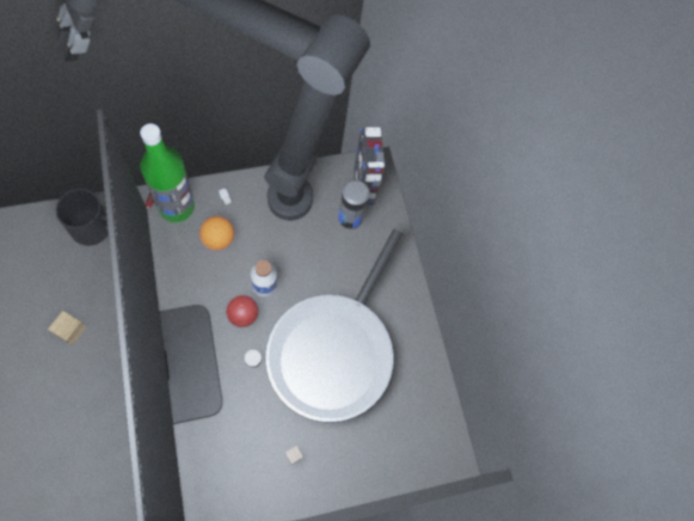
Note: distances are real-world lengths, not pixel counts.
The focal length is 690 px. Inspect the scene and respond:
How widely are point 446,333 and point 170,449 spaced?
1.421 m

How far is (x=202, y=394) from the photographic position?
1.308 meters

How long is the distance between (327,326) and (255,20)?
24.83 inches

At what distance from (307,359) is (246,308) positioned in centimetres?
15.5

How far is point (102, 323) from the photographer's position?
1.349m

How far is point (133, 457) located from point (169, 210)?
0.643m

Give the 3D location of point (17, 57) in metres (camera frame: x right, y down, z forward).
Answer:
(-0.721, -0.442, 1.496)

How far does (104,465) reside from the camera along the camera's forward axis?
126.2cm

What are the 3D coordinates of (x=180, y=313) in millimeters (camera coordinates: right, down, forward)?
(-325, 104, 1358)

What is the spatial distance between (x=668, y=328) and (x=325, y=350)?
1610mm

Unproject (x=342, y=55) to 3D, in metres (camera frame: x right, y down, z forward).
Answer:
(-0.007, -0.274, 0.914)

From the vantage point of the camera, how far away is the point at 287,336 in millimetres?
1363

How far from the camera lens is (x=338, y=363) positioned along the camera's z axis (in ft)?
4.445

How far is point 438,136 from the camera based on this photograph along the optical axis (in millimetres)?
2651

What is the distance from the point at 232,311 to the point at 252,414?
0.197 meters

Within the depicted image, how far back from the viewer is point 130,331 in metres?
0.927

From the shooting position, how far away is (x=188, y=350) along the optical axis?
133.4cm

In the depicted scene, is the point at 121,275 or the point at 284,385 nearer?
the point at 121,275

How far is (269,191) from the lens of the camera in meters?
1.436
